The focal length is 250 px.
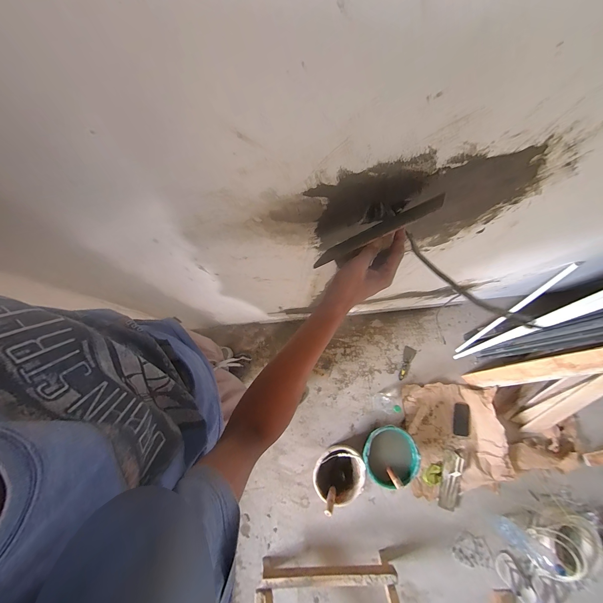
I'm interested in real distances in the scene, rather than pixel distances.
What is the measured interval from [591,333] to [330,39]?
1339 millimetres

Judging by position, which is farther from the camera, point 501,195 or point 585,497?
point 585,497

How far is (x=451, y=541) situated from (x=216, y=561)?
1684 mm

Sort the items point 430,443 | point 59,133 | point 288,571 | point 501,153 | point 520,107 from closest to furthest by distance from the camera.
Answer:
point 59,133, point 520,107, point 501,153, point 288,571, point 430,443

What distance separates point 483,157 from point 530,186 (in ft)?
0.47

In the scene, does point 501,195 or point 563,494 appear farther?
point 563,494

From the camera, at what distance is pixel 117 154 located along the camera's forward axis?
25.5 cm

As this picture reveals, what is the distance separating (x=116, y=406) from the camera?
26.4cm

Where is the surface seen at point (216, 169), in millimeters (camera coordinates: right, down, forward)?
(-97, -151, 292)

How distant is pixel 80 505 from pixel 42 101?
0.31 m

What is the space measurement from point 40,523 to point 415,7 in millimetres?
401

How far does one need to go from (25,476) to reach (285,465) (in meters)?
1.44

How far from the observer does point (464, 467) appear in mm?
1378

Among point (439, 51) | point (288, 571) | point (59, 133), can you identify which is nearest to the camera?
point (439, 51)

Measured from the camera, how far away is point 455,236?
0.55m

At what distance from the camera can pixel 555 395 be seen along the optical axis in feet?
4.25

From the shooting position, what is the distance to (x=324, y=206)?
388 millimetres

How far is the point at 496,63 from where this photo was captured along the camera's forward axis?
0.21m

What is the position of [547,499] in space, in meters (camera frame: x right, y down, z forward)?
(1.311, 1.053, 1.358)

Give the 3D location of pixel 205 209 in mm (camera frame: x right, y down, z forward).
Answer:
(-137, -131, 364)

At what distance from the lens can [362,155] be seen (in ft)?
0.98

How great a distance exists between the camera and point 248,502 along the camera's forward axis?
4.296 ft
